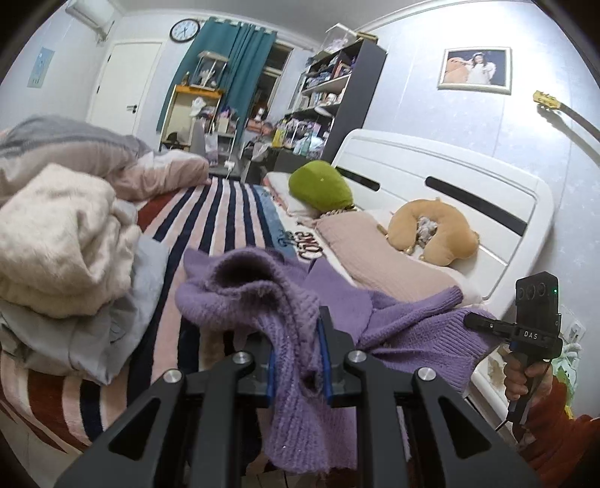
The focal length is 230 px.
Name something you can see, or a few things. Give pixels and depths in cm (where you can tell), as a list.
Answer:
- pink pillow [379,258]: 71.9 cm
- white headboard [450,184]: 81.3 cm
- purple knit sweater [262,296]
- tan neck pillow [435,229]: 78.1 cm
- striped blanket [224,210]: 89.8 cm
- green cushion [322,187]: 105.8 cm

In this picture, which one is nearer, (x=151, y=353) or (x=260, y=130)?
(x=151, y=353)

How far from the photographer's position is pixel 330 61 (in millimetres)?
1791

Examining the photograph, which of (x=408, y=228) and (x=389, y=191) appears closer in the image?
(x=408, y=228)

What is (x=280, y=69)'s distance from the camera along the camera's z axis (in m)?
2.53

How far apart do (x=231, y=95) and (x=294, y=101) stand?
0.85 m

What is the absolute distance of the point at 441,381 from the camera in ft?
0.20

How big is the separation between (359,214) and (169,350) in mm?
903

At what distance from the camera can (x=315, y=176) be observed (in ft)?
3.56

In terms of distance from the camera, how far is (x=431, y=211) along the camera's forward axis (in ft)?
2.60

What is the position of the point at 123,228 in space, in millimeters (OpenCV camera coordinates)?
(-303, -43, 313)

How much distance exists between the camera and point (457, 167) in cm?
78.0

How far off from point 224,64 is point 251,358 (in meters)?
3.24

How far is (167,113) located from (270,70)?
60.81 inches

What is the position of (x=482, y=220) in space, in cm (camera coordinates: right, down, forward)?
(70.4, -12.6, 65.8)

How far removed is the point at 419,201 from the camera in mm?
860

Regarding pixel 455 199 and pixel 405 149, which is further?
pixel 405 149

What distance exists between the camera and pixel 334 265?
2.416ft
